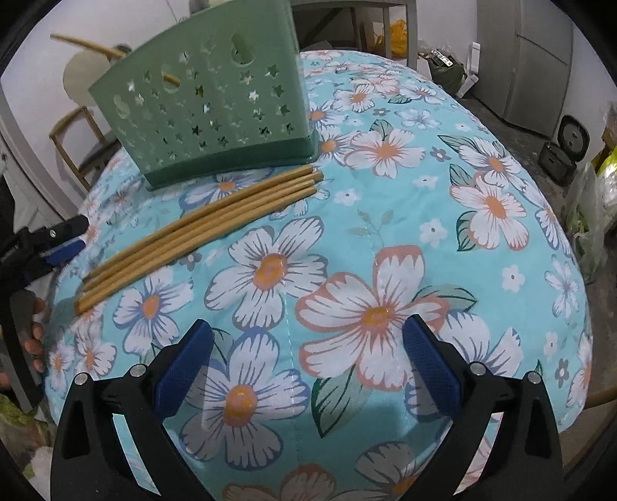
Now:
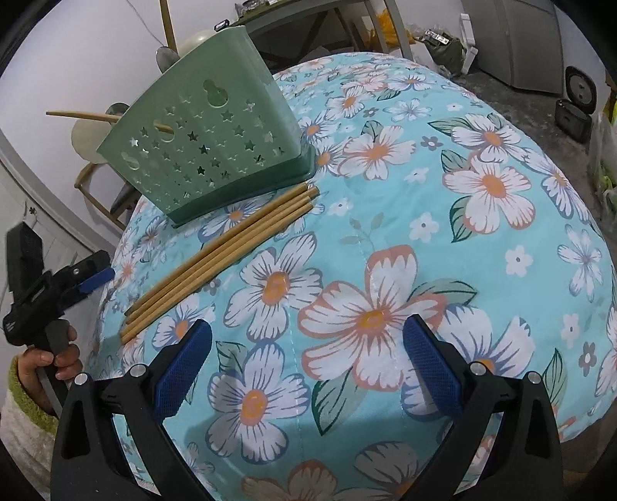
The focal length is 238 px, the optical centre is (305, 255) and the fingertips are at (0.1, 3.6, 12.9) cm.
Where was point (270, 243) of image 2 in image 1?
[264, 221]
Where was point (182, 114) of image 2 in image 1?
[197, 64]
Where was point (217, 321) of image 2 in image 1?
[196, 302]
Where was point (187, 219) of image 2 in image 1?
[166, 183]
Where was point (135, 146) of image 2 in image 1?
[131, 91]
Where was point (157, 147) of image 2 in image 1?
[155, 96]
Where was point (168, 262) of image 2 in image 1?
[140, 227]
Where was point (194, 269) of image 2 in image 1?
[171, 239]
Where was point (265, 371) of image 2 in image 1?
[255, 364]
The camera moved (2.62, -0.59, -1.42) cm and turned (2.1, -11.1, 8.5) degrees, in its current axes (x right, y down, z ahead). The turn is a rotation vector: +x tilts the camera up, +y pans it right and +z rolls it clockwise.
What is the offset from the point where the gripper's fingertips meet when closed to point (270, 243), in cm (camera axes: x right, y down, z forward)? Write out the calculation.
Match in image 1: (264, 221)
Lens distortion: small
Corrected for the turn = (264, 221) rotated by (-2.1, 11.1, -8.5) degrees = (307, 233)
Shift in x = 307 - 270 = 37 px
Pixels from centre = 307 - 305 = 2 px
Depth = (focal length · move right - pixels from centre · move ahead) / shift = (238 · 2.62 - 2 · (-1.42)) / 37 = (623.56 - (-2.84)) / 37 = 626.4 / 37 = 16.9 cm
Right of the camera = (x - centre x) · depth / focal length = (270 - 305) · 16.9 / 238 = -2.5 cm
Down from the camera = (y - centre y) · depth / focal length = (243 - 255) · 16.9 / 238 = -0.9 cm
Offset = (right, down, depth) - fingertips = (-2.5, -0.9, 16.9) - (0.1, 3.6, 12.9) = (-2.6, -4.5, 4.0) cm
Between the fingers? no
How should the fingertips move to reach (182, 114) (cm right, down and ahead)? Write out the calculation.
Match in image 1: (197, 64)
Lens distortion: too large to triangulate
Estimated depth ≈ 14.3 cm
Right of the camera ≈ -9.6 cm
Down from the camera ≈ -11.0 cm
Offset = (right, down, depth) - fingertips = (-9.6, -11.0, 14.3) - (0.1, 3.6, 12.9) = (-9.7, -14.6, 1.4) cm
Between the fingers? no
